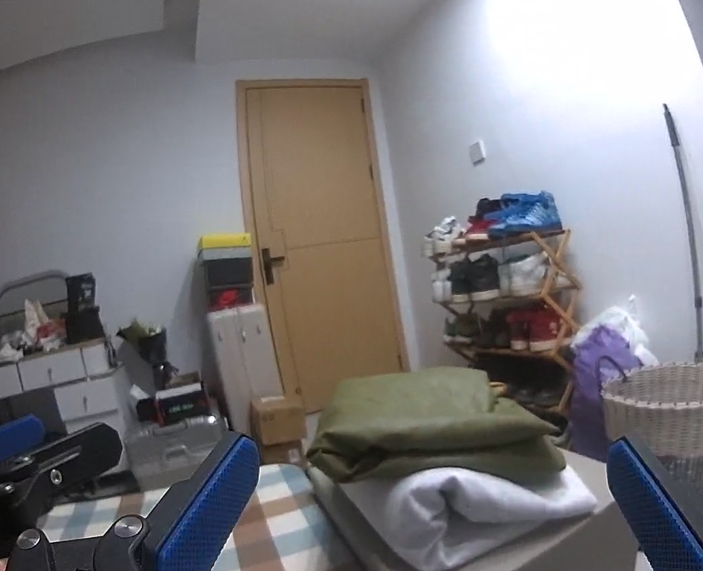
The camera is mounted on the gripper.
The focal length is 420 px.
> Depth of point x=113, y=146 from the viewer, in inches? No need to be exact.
Roughly 78 in
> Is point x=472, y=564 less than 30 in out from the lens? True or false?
True
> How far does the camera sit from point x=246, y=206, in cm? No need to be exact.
Roughly 227 cm
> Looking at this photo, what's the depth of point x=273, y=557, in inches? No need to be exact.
Roughly 20 in
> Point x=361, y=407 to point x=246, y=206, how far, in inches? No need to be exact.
Roughly 77 in
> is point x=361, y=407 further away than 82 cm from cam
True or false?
False
